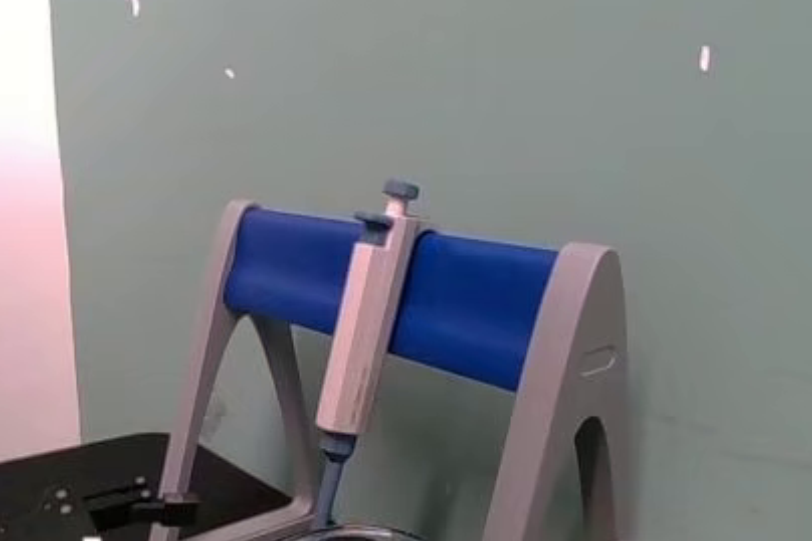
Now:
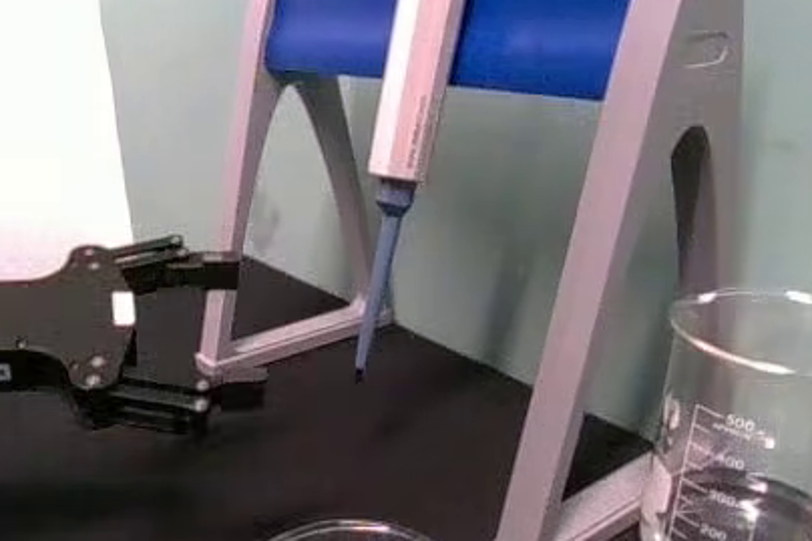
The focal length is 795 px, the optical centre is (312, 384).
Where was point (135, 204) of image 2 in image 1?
[85, 376]
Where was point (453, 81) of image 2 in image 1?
[391, 350]
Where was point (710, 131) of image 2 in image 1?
[604, 422]
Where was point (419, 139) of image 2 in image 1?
[360, 401]
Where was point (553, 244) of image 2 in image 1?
[477, 471]
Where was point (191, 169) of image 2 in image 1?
[144, 354]
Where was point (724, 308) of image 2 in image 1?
out of view
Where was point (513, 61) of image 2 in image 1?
[442, 344]
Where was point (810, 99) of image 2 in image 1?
[686, 385]
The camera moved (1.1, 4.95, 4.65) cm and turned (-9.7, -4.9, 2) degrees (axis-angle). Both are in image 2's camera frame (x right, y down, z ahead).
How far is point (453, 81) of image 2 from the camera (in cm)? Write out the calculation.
Match in image 1: (391, 350)
Lens distortion: small
Corrected for the turn = (391, 350) rotated by (9.7, 4.9, -2) degrees = (459, 207)
Parallax in y = 207 − 81 = 126 px
Pixels from centre = 207 − 384 = -177 px
Depth = (focal length × move down − pixels from centre × move ahead) ÷ parallax = (795 × 4.95 − (-177) × 4.65) ÷ 126 = (3935.25 − (-823.05)) ÷ 126 = 4758.3 ÷ 126 = 37.8 cm
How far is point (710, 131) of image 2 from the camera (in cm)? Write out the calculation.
Match in image 1: (604, 422)
Lens distortion: small
Corrected for the turn = (604, 422) rotated by (9.7, 4.9, -2) degrees = (685, 274)
Parallax in y = 274 − 131 = 143 px
Pixels from centre = 274 − 384 = -110 px
Depth = (focal length × move down − pixels from centre × move ahead) ÷ parallax = (795 × 4.95 − (-110) × 4.65) ÷ 143 = (3935.25 − (-511.5)) ÷ 143 = 4446.75 ÷ 143 = 31.1 cm
